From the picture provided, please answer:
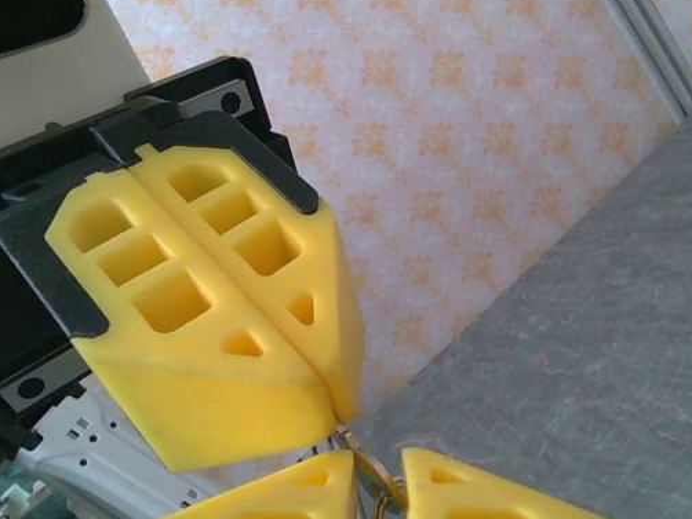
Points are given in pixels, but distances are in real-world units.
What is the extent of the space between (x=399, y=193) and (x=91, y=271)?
67.9 cm

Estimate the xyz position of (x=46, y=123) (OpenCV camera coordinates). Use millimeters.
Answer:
(-69, -32, 129)

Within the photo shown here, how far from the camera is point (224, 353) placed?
84 millimetres

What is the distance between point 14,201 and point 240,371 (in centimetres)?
6.4

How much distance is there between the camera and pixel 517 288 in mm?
738

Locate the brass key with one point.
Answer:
[377, 481]

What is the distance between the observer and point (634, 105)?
78.3 cm

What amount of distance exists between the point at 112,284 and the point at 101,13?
7.0 cm

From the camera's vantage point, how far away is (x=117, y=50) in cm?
13.4

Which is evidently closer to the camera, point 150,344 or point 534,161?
point 150,344

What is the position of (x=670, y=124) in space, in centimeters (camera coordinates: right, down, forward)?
(49.8, -20.8, 79.7)

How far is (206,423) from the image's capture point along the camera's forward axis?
3.50 inches

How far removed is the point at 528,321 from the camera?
66.4 cm

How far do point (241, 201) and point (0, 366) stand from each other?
7.5 centimetres

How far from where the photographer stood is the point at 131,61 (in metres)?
0.14

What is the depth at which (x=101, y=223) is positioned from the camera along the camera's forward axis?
10.4 cm

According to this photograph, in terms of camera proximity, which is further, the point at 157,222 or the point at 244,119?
the point at 244,119

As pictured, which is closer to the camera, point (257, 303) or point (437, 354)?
point (257, 303)
